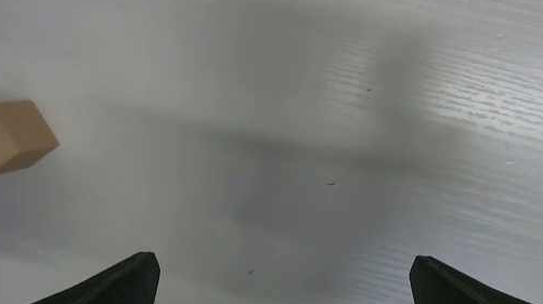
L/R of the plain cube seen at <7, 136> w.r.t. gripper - left
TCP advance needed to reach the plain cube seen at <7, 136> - 93 mm
